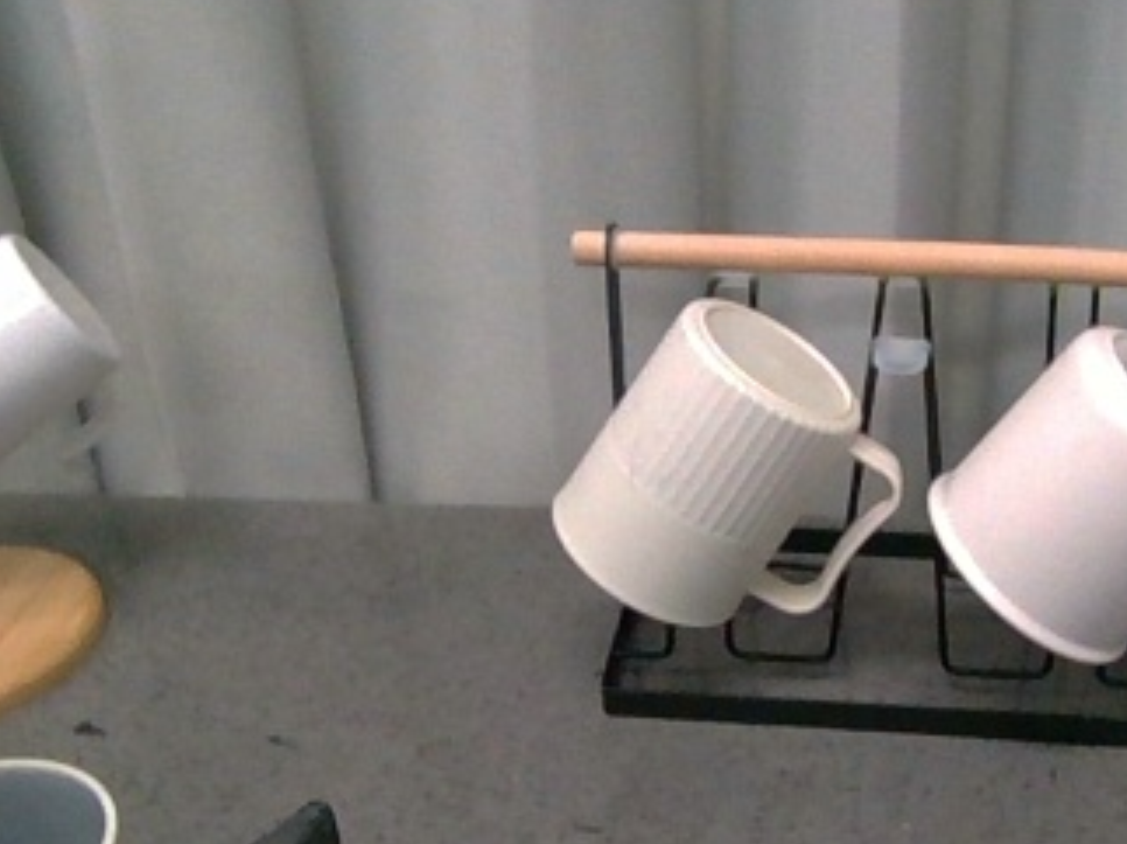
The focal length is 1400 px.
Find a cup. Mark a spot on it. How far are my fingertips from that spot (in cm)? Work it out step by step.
Where the fingertips would meet: at (885, 841), depth: about 10.0 cm
Cup: at (740, 414), depth: about 47.6 cm
Ahead = object depth - fingertip depth = 47.6 - 10.0 = 37.6 cm
Right of the fingertips: about -2.0 cm
Down from the fingertips: about -6.1 cm
Total distance = sqrt(ahead^2 + right^2 + down^2) = sqrt(37.6^2 + (-2.0)^2 + (-6.1)^2) = 38.1 cm
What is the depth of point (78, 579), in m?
0.629
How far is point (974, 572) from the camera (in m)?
0.490
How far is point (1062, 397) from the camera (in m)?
0.475
